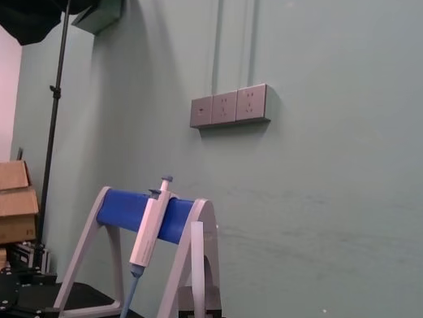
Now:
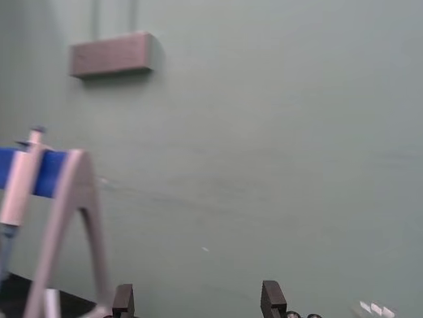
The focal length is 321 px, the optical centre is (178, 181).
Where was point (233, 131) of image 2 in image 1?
[360, 182]
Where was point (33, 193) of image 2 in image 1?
[159, 237]
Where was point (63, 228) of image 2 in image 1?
[185, 274]
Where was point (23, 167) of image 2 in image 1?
[153, 212]
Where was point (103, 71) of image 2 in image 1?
[221, 123]
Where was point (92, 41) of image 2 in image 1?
[212, 95]
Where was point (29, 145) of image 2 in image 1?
[161, 193]
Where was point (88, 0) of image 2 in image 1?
[210, 60]
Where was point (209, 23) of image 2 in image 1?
[331, 71]
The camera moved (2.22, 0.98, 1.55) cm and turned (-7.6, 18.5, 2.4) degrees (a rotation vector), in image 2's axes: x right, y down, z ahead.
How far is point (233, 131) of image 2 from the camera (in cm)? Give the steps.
Match in image 1: (360, 182)
Lens distortion: small
Without the rotation = (360, 182) rotated by (7.6, -18.5, -2.4) degrees = (241, 136)
Parallax in x = 241 - 233 = 8 px, too small to triangulate
Estimated depth ≈ 71.1 cm
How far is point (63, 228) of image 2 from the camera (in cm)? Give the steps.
Match in image 1: (185, 274)
Lens distortion: small
Without the rotation = (185, 274) rotated by (7.6, -18.5, -2.4) degrees = (83, 234)
Parallax in x = 83 - 63 = 20 px
Pixels from centre = 83 - 178 = -95 px
Depth = (focal length · move right - pixels from centre · move ahead) / parallax = (321 · 2.22 - (-95) · 1.55) / 20 = (712.62 - (-147.25)) / 20 = 859.87 / 20 = 43.0 cm
